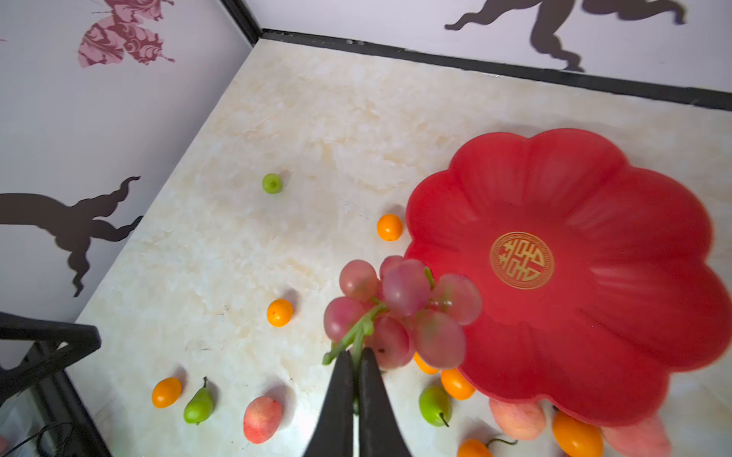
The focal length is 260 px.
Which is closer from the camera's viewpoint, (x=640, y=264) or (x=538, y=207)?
(x=640, y=264)

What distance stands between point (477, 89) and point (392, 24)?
18.7 centimetres

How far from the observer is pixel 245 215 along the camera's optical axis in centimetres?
42.8

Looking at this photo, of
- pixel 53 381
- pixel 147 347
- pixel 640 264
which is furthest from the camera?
pixel 53 381

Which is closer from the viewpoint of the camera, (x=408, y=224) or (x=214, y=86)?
(x=408, y=224)

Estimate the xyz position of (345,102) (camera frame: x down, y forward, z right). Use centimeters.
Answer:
(-18.4, 43.9, -1.9)

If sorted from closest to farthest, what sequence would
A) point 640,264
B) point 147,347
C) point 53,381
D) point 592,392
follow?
point 592,392 → point 640,264 → point 147,347 → point 53,381

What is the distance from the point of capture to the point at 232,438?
0.320 metres

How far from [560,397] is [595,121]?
289 mm

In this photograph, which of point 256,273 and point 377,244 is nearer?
point 377,244

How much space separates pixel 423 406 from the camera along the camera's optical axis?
0.822 ft

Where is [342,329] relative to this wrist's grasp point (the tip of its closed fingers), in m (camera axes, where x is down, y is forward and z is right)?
(-0.010, 0.003, -0.004)

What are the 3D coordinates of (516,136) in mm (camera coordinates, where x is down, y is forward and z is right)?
(-82, 279, 175)

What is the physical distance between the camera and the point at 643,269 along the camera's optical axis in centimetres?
23.3

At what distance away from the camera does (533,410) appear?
0.707 ft

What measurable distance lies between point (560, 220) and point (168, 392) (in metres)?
0.527

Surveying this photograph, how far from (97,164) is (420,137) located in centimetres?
58.8

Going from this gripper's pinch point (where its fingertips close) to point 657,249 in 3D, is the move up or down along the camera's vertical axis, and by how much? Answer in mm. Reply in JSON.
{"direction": "up", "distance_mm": 23}

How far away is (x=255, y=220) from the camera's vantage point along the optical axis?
0.417 metres

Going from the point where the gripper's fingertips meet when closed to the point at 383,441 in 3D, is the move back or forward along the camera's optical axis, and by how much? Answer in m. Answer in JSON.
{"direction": "back", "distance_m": 0.037}

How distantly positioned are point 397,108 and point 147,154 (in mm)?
519

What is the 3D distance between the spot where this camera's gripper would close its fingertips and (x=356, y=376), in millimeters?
11

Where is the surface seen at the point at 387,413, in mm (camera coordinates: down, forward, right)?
(46, 64, 8)

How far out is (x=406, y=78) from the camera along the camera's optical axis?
0.413m

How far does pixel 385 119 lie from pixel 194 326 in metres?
0.418

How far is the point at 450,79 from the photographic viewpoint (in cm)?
38.8

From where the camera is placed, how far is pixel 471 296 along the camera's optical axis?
0.113 m
